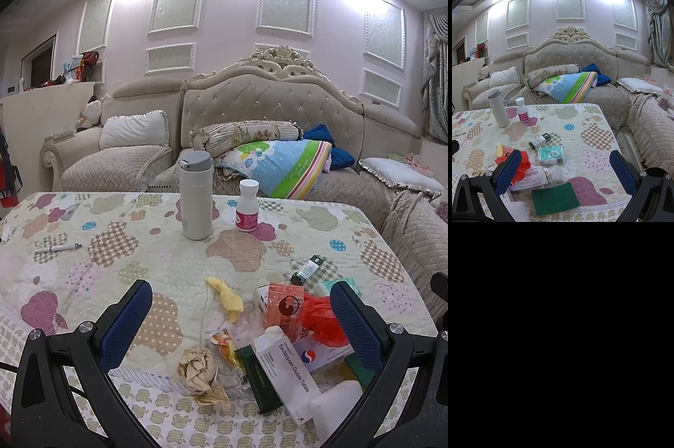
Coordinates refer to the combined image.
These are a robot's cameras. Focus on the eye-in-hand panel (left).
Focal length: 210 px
(1) Camera-to-quilted table cover at (x=161, y=262) range? In meters, please.
Solution: 0.381
(2) How much distance separates the camera from the dark green carton at (x=258, y=379)? In meters, please.
Solution: 0.191
(3) Camera distance of the red plastic bag at (x=324, y=320)? In meters, please.
Solution: 0.188
(4) Looking at this photo, what's the depth of the orange sachet at (x=284, y=306)? In meters, please.
Solution: 0.246
(5) How much extra depth does the point at (x=172, y=245) have over the point at (x=172, y=401)? In meters, please.
Solution: 0.241
(6) Estimate the camera's range to the point at (x=200, y=81). In meters, please.
Solution: 1.429
(7) Based on this photo, what's the distance between the point at (x=172, y=245) and the red plastic bag at (x=324, y=320)? In meters, please.
Solution: 0.319
(8) depth from camera for the point at (x=329, y=70)
In meters, please.
Solution: 1.289
